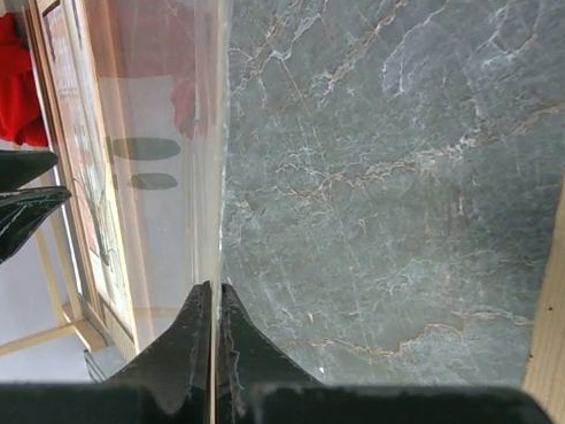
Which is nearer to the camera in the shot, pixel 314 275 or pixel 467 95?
pixel 467 95

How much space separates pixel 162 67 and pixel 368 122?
17.0 cm

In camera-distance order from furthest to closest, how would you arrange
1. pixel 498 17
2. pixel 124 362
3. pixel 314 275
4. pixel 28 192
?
pixel 124 362 → pixel 28 192 → pixel 314 275 → pixel 498 17

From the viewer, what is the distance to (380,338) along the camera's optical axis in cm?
17.8

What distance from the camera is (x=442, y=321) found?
15.4 centimetres

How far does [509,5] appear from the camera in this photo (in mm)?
119

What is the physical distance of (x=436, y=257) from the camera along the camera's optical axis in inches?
5.91

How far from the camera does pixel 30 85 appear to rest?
0.628m

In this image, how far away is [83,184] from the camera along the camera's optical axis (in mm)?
529

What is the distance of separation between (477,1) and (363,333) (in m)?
0.113

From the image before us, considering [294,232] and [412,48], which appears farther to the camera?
[294,232]

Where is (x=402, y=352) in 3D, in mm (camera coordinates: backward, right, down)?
(-171, 40, 47)

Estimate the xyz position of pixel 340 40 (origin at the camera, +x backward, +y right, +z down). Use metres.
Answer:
(-0.163, 0.018, -0.054)

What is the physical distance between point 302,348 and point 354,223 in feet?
0.248

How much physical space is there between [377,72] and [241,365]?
103 mm

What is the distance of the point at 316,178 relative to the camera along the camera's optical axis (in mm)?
188

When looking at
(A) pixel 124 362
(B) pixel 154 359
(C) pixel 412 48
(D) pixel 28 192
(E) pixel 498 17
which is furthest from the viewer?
(A) pixel 124 362

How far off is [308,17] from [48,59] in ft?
1.525

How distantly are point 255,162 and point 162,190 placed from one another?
13.6cm

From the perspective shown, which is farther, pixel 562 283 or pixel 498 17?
pixel 498 17

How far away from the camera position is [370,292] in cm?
17.7

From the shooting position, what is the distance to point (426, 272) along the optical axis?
6.08 inches

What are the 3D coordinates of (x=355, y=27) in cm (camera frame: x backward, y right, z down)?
(-15.7, 2.1, -5.6)
